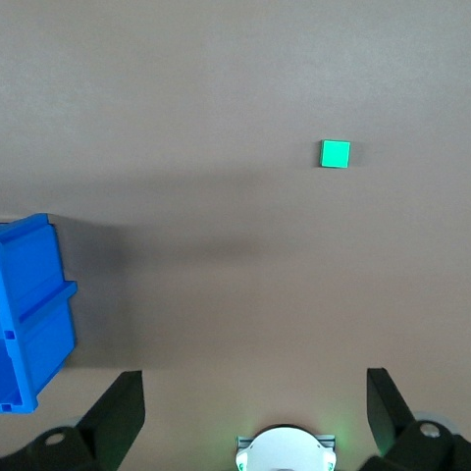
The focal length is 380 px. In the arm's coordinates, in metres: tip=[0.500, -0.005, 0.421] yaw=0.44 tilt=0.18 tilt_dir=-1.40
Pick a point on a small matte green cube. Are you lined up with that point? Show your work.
Small matte green cube: pixel (336, 151)
Where the gripper would land: (284, 194)
Offset right in the picture: about 0.072 m
Offset up in the picture: about 0.064 m
Picture right, in the arm's axes = (cos(yaw), sin(yaw)) = (cos(0.44), sin(0.44)) = (0.905, 0.426)
Picture up, in the arm's axes = (-sin(yaw), cos(yaw)) = (-0.426, 0.905)
Move = offset right * picture right + offset up * picture up = 0.072 * (0.905, 0.426) + 0.064 * (-0.426, 0.905) = (0.038, 0.089) m
New position = tip + move = (0.500, -0.005) + (0.038, 0.089) = (0.538, 0.084) m
Distance to move = sqrt(0.038^2 + 0.089^2) = 0.097 m
Lined up (within 0.02 m)? 0.097 >= 0.02, so no
